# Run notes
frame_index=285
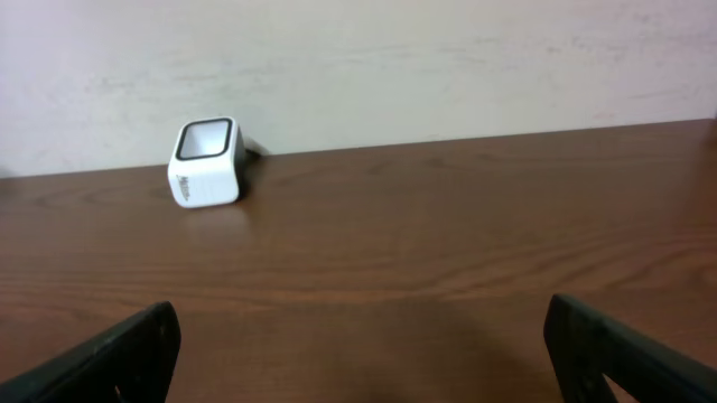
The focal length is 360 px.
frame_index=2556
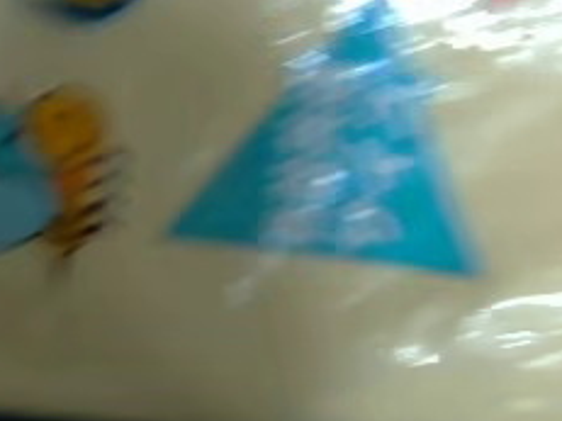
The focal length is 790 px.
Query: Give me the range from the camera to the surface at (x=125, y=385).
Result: 11.7 centimetres.
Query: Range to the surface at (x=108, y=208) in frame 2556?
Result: 11.1 centimetres.
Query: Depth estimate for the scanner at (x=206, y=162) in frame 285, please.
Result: 45.9 centimetres.
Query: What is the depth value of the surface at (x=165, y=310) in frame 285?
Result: 8.9 centimetres.
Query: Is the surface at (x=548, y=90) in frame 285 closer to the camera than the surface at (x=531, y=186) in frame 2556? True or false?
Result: False.
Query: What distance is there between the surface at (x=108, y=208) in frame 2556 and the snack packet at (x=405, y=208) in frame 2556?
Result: 4.2 centimetres.
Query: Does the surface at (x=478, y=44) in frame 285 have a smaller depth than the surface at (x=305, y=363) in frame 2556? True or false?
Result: False.
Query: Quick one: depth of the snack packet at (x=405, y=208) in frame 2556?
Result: 11.2 centimetres.
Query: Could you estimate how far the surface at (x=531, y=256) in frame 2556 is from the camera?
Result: 11.4 centimetres.
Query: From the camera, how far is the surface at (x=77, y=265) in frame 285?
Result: 40.6 centimetres.
